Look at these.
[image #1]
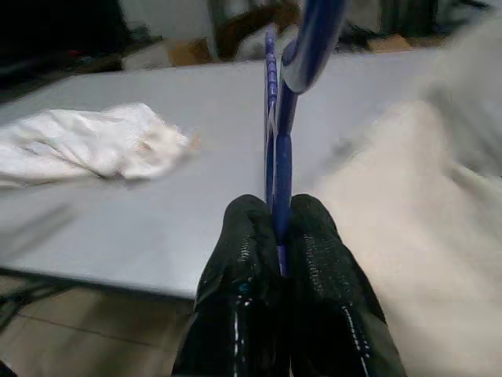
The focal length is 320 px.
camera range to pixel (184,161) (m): 0.415
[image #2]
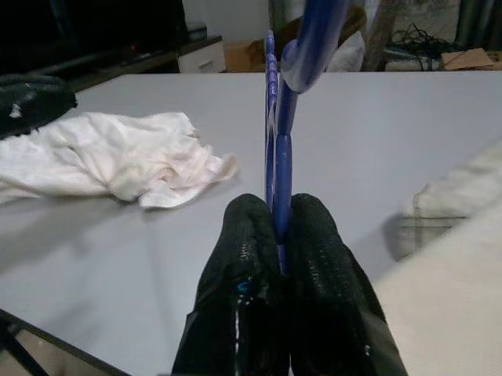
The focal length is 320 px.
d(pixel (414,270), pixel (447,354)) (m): 0.044
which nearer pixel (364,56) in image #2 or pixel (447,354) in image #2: pixel (447,354) in image #2
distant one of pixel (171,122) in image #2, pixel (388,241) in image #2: pixel (171,122) in image #2
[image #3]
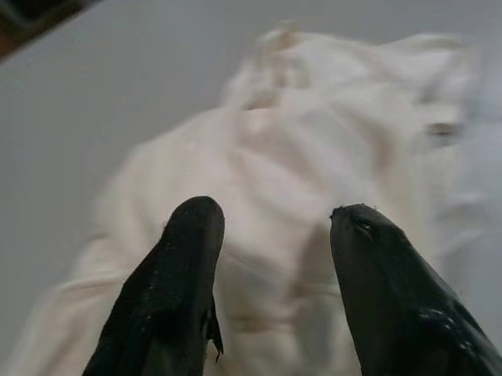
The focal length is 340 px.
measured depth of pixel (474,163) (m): 0.172
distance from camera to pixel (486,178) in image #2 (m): 0.226
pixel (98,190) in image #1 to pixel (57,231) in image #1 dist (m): 0.072
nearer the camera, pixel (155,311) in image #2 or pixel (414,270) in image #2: pixel (414,270) in image #2
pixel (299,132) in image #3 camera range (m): 0.147
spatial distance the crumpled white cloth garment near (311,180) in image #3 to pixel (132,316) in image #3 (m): 0.089
